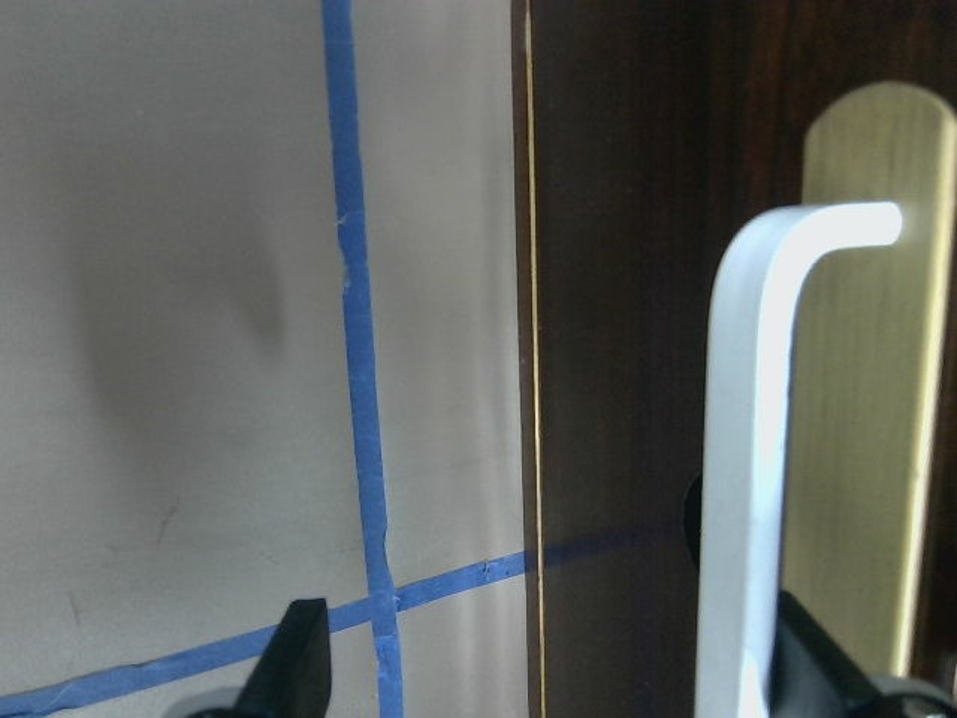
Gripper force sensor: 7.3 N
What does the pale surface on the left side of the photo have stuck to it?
Strips of blue tape
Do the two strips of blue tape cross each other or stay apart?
The two strips of blue tape cross each other.
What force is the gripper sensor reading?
The gripper force sensor reads 7.3 N.
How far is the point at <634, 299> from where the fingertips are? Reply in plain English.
It measures 93 mm.
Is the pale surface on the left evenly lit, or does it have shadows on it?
It has soft shadows
